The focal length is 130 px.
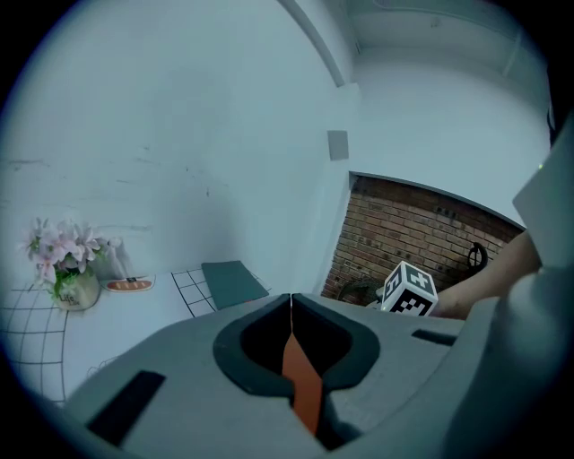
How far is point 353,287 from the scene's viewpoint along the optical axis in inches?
37.51

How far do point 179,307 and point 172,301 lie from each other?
2.8 centimetres

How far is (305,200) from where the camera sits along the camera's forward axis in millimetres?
850

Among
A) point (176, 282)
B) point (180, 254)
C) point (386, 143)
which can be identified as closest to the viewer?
point (176, 282)

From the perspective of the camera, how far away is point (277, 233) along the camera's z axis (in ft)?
2.402

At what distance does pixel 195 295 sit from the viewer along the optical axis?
30.5 cm

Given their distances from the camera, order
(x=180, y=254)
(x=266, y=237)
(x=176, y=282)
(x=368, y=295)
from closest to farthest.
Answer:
1. (x=176, y=282)
2. (x=180, y=254)
3. (x=266, y=237)
4. (x=368, y=295)

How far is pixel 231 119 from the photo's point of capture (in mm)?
359

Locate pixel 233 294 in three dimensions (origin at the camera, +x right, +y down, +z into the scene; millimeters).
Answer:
(-153, 185, 345)

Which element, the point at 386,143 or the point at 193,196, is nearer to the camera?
the point at 193,196

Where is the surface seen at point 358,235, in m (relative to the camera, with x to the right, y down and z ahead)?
(0.599, 0.054, 1.078)

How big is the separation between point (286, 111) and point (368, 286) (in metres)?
1.257

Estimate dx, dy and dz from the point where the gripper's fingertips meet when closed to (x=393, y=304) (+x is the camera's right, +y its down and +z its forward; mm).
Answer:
(148, 59, 46)

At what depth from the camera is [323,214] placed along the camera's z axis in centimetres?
102.2

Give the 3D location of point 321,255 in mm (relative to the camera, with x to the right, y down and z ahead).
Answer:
(265, 206, 1042)

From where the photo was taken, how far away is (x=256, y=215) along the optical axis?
0.578 metres

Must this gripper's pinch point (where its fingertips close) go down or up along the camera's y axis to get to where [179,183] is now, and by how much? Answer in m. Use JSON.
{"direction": "up", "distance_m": 0.184}

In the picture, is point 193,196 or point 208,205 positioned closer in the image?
point 193,196

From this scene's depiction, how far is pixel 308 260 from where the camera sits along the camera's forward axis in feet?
3.570

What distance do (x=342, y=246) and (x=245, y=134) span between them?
1100 millimetres

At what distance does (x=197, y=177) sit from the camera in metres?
0.352

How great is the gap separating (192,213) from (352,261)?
1.177 meters

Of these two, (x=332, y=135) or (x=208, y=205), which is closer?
(x=208, y=205)

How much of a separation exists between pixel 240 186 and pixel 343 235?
979 millimetres

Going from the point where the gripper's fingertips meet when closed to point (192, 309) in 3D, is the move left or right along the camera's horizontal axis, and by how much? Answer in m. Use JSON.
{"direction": "left", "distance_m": 0.240}

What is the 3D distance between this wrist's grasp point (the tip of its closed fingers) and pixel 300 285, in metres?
1.114

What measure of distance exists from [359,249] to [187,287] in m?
1.167
